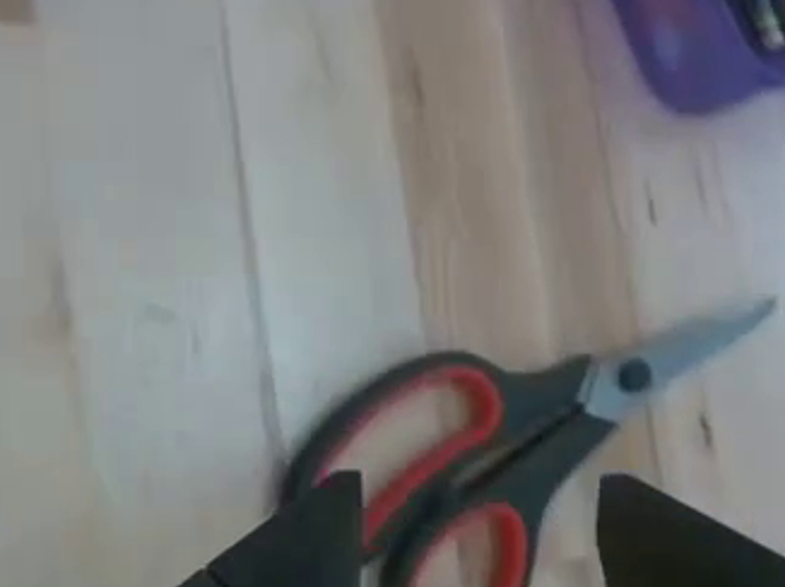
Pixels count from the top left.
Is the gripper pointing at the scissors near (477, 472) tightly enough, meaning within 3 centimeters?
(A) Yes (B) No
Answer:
(B)
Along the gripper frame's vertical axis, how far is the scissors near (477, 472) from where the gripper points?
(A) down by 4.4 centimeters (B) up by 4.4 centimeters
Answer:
(A)
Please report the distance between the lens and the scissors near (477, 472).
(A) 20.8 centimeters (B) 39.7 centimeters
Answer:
(A)
